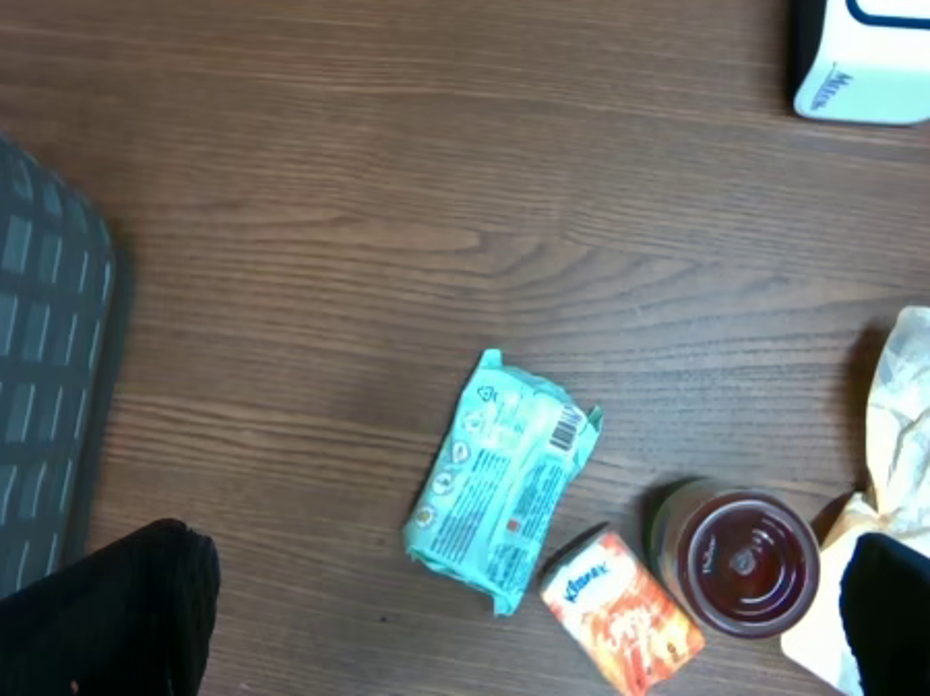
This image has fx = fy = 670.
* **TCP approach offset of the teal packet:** 22.9 cm
